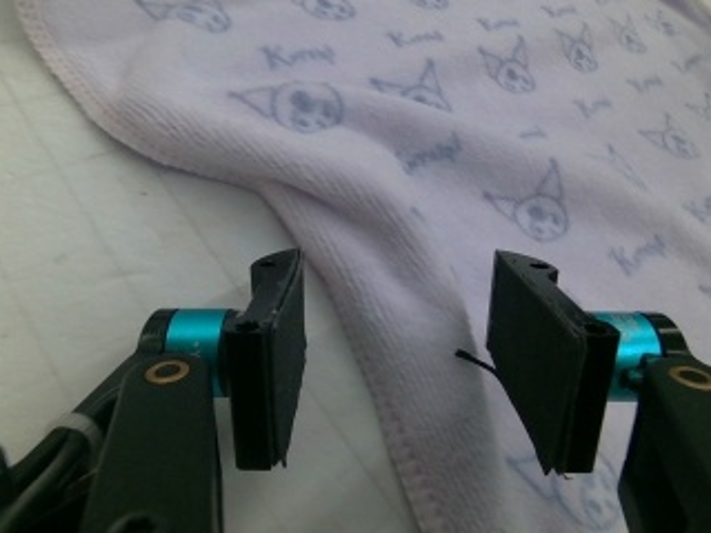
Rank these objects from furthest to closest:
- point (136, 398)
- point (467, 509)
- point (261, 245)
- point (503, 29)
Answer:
point (503, 29)
point (261, 245)
point (467, 509)
point (136, 398)

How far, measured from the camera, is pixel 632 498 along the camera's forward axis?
67mm

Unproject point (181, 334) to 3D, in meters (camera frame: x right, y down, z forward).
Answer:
(-0.027, 0.011, 0.075)

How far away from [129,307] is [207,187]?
0.112 feet

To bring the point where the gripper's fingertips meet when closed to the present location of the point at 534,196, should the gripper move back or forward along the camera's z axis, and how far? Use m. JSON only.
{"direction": "forward", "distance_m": 0.037}

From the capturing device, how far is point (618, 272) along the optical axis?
0.14m

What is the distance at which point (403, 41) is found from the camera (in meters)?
0.17

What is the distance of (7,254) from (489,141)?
13.2 cm

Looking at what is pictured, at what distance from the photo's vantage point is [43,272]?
0.331 feet

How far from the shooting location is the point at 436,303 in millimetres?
103

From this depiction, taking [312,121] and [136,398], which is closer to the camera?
[136,398]

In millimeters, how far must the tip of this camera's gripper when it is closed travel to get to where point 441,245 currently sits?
17

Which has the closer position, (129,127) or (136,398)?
(136,398)

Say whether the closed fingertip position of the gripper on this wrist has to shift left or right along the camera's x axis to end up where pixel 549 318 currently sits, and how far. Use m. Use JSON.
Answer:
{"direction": "right", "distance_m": 0.022}

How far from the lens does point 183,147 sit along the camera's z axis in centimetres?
10.9

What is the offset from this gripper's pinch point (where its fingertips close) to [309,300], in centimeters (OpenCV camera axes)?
(-1.8, 0.0, -1.4)

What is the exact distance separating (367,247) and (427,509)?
0.05 meters

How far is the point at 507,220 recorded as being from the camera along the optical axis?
140 mm

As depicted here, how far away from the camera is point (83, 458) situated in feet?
0.20

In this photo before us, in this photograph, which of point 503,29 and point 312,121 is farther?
point 503,29

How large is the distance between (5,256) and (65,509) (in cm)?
6.6

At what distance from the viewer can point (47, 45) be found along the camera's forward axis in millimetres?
132

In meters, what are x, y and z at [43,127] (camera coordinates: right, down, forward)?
(-0.079, -0.035, 0.120)

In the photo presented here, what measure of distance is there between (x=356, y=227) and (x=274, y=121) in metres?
0.04

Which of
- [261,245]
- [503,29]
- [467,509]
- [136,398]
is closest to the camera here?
[136,398]

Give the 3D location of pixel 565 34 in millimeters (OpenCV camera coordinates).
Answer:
(95, -105, 218)

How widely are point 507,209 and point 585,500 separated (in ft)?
0.26
